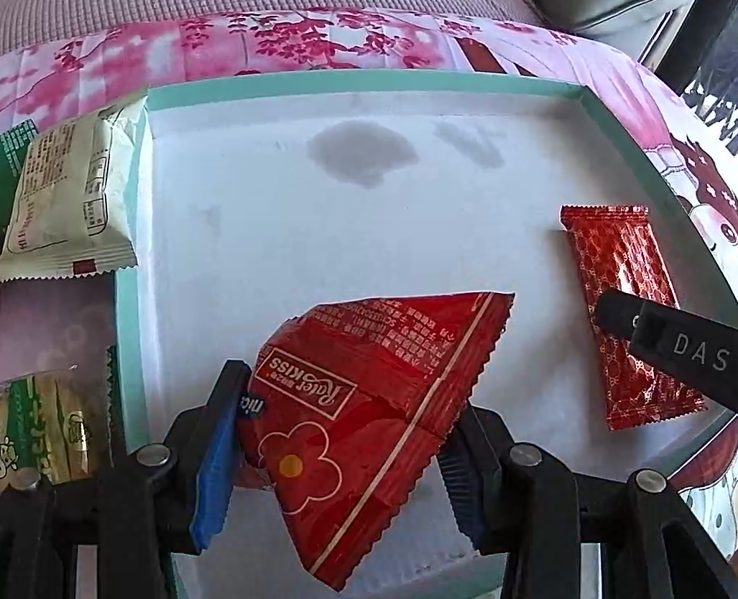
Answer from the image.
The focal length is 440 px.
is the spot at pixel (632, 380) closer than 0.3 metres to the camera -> yes
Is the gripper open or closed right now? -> Closed around a red packet
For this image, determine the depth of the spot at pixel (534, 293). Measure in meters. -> 0.197 metres
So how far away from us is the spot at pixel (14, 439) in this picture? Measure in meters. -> 0.106 metres
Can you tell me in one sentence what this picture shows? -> A black gripper holds a red triangular snack packet over a white tray with a green rim, with another shiny red packet in the tray and more wrapped packets to the left, all on a pink printed cloth.
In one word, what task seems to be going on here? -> Sorting
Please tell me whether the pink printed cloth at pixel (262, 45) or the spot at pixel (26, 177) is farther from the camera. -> the pink printed cloth at pixel (262, 45)
